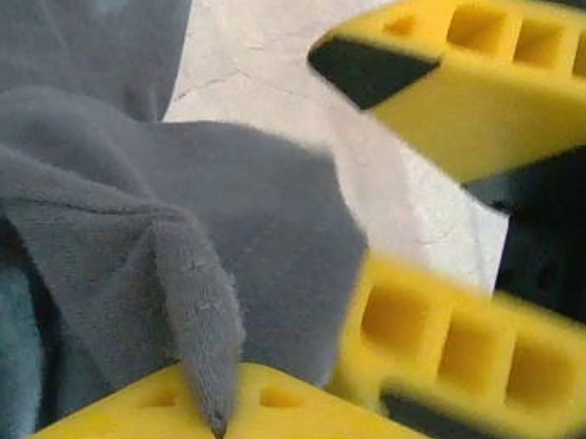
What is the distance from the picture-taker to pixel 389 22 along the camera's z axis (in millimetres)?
129

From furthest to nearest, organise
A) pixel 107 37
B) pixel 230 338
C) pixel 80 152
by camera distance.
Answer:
pixel 107 37 → pixel 80 152 → pixel 230 338

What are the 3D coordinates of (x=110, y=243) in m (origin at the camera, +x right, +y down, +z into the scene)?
(-0.029, 0.004, 0.104)

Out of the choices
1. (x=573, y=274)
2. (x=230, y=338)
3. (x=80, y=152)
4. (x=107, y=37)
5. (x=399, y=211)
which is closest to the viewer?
(x=230, y=338)

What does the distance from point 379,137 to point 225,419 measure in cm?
40.1

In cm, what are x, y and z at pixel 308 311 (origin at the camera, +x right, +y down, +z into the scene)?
(0.2, 1.4, 10.6)

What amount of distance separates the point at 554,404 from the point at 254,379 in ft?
0.17

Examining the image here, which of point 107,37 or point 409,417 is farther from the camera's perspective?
point 107,37

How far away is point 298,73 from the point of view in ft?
1.30

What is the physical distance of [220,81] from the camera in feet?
1.13

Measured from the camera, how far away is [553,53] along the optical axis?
13.0 cm

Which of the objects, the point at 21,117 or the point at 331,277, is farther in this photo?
the point at 21,117

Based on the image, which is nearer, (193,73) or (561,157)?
(561,157)

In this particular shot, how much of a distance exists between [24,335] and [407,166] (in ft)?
1.28

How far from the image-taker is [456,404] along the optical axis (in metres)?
0.11

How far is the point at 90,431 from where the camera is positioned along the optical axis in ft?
0.24

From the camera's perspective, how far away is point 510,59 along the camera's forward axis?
0.13m

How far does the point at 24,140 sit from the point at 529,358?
107 millimetres

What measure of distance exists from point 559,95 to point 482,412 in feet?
0.20

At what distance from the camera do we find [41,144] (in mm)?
139

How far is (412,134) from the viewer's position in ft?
0.52

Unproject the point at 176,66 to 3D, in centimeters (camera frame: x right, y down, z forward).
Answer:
(-5.5, -7.3, 30.8)
